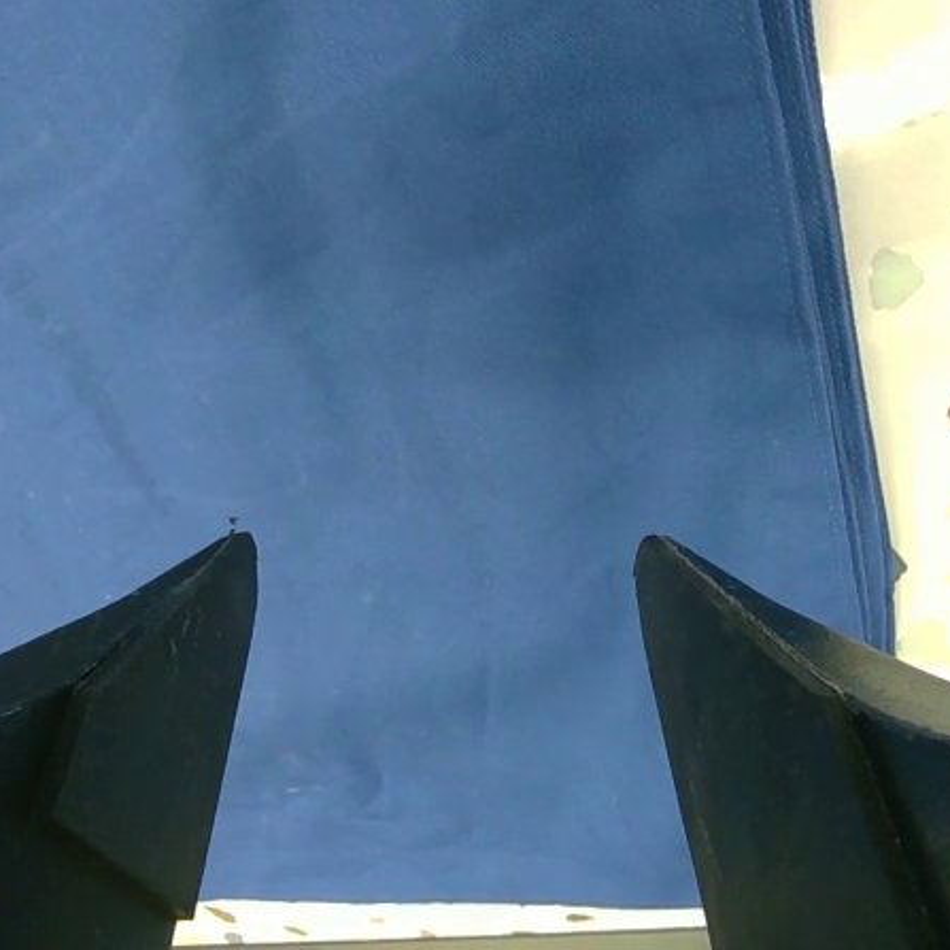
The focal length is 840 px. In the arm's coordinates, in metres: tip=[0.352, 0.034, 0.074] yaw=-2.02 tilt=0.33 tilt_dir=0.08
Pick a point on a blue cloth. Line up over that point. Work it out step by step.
Blue cloth: pixel (409, 253)
Going straight down, the gripper lands at: (490, 389)
Offset right in the picture ≈ -0.019 m
Offset up in the picture ≈ 0.033 m
Picture right, in the arm's axes = (cos(yaw), sin(yaw)) = (cos(-2.02), sin(-2.02)) = (-0.434, -0.901)
Picture up, in the arm's axes = (-sin(yaw), cos(yaw)) = (0.901, -0.434)
Move = offset right × picture right + offset up × picture up = -0.019 × (-0.434, -0.901) + 0.033 × (0.901, -0.434) = (0.038, 0.003) m
Goal = tip + move = (0.352, 0.034) + (0.038, 0.003) = (0.390, 0.037) m
Length of the move = √(0.038² + 0.003²) = 0.038 m
Already lined up (within 0.02 m)? 0.038 ≥ 0.02, so no
